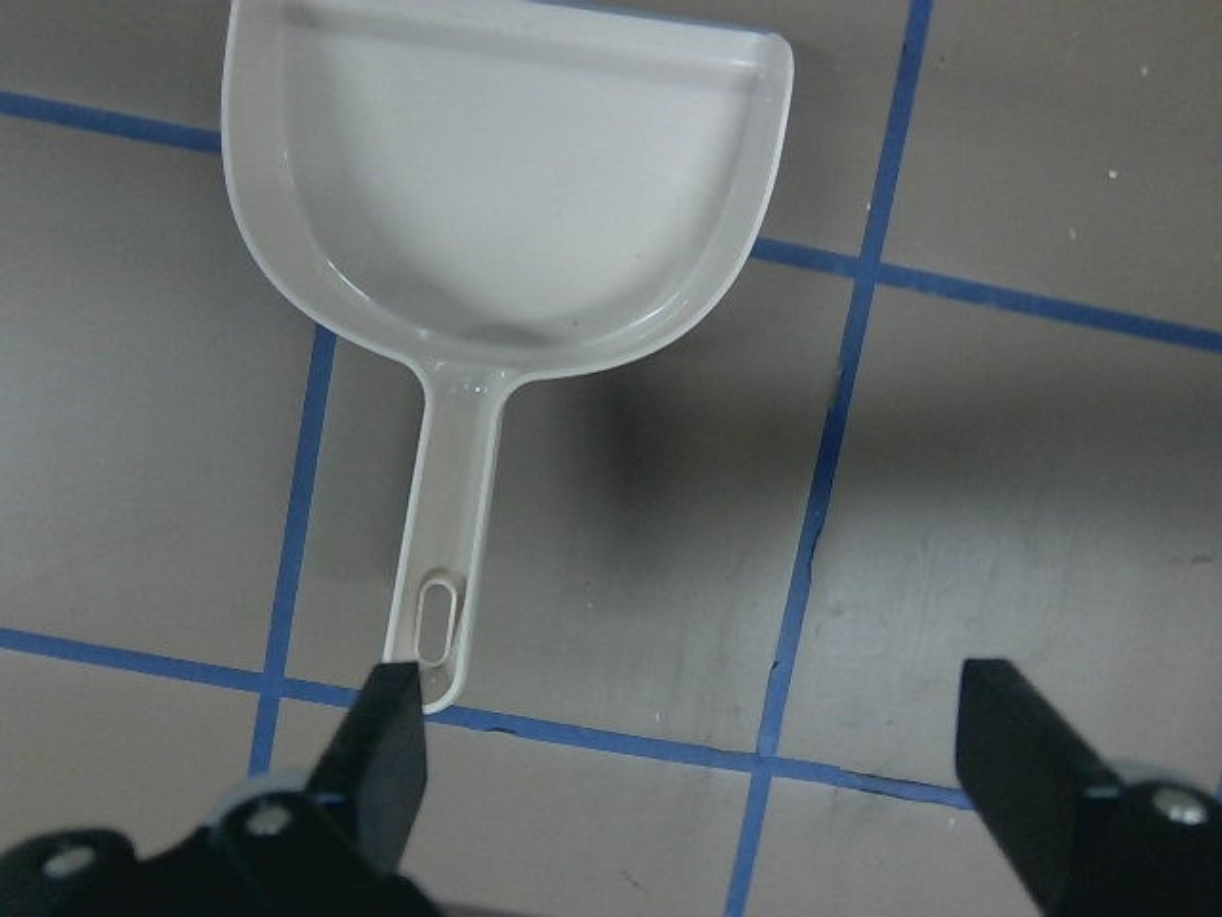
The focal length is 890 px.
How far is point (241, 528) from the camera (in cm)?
40.6
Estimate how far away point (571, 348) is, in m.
0.402
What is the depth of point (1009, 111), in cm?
40.6
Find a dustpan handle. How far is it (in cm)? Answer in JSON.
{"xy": [434, 600], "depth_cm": 32.9}
